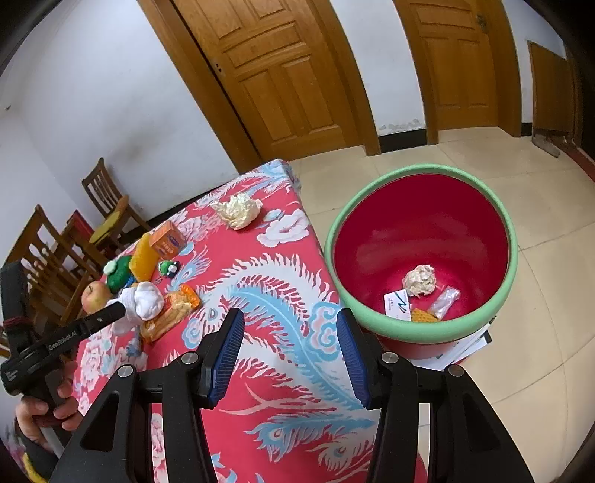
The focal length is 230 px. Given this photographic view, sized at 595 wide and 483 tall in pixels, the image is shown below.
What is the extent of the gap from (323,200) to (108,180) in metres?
1.724

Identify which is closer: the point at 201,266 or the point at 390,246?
the point at 201,266

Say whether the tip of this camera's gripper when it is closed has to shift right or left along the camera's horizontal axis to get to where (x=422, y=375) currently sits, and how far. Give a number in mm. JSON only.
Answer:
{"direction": "right", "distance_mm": 47}

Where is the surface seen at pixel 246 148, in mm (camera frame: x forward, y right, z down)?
(1537, -336, -779)

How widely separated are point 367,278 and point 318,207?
2.840 ft

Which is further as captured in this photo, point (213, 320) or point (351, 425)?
point (213, 320)

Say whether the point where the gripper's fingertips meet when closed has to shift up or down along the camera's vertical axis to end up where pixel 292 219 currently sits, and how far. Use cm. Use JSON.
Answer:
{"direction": "up", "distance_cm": 8.0}

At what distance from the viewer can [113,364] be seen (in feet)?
0.802

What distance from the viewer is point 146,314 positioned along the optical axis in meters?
0.222

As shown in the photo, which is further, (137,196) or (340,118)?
(137,196)

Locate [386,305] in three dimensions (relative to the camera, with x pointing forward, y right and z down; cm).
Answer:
(42.0, 18.5, 10.0)

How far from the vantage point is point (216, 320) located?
22.6 centimetres

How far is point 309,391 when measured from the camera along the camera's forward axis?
0.146 meters

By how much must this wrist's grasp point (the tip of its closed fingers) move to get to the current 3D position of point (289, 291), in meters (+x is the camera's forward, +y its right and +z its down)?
(0.085, -0.004, -0.002)

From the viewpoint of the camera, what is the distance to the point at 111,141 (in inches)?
48.75

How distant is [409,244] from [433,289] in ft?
0.349

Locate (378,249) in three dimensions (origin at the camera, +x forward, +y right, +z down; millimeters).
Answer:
(383, 150, -9)

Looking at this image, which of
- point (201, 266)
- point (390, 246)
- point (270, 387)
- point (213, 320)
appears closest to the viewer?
point (270, 387)

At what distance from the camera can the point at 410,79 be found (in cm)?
92.6

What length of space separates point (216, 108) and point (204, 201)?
1175mm

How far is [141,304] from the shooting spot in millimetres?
224

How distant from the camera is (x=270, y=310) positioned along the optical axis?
0.208 meters

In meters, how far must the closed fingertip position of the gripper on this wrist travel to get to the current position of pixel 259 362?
0.078

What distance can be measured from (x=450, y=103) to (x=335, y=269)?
5.853 ft

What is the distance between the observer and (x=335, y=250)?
0.943 feet

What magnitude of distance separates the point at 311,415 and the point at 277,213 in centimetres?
24.7

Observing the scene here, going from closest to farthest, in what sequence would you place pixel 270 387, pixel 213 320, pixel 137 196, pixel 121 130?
1. pixel 270 387
2. pixel 213 320
3. pixel 121 130
4. pixel 137 196
